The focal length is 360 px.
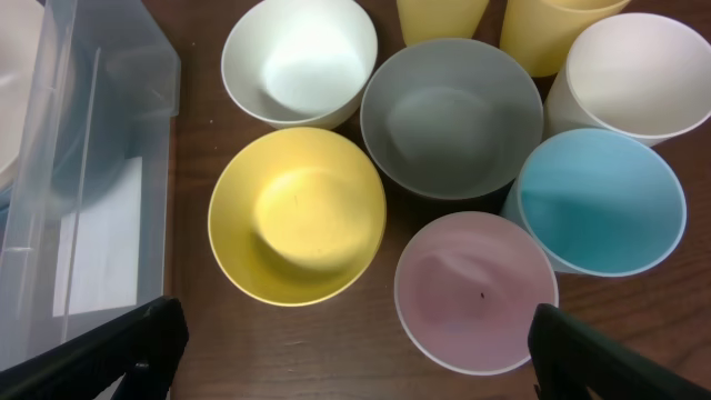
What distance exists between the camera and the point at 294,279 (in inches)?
10.33

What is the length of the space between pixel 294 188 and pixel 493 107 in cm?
16.6

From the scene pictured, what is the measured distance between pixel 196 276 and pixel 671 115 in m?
0.332

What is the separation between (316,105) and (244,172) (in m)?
0.089

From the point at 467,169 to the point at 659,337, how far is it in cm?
16.1

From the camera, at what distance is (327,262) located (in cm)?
26.6

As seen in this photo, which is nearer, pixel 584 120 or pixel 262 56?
pixel 584 120

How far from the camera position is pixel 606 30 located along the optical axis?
208mm

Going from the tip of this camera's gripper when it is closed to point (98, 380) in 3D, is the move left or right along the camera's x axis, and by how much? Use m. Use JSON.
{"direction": "left", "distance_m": 0.047}

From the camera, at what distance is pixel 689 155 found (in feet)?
0.839

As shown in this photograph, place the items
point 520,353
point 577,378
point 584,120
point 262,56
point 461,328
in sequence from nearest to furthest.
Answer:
point 577,378
point 520,353
point 584,120
point 461,328
point 262,56

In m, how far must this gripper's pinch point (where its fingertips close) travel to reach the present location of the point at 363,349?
0.169

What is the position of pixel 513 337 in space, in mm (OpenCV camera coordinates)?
(84, 72, 186)

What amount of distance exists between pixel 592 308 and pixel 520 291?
7.1 centimetres

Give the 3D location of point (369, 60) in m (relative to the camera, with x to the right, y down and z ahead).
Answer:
(0.013, -0.108, 0.282)

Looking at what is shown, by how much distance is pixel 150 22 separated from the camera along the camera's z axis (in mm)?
297

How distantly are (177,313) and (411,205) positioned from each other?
0.202 meters

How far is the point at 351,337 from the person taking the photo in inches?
9.90

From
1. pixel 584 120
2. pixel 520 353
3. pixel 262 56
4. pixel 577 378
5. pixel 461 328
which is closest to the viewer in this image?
pixel 577 378

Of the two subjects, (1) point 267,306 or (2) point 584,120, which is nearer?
(2) point 584,120

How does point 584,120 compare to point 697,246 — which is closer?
point 584,120

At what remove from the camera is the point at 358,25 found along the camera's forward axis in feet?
0.924

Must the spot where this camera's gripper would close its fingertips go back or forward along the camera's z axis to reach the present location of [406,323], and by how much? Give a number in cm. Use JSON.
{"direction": "forward", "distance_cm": 7.5}

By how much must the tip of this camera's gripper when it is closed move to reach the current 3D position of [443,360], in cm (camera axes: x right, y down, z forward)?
(4.3, 4.0, 7.2)

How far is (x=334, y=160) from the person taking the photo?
0.267 m

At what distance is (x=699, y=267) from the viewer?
0.235 m

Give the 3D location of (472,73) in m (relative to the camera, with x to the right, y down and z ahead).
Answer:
(0.091, -0.094, 0.272)
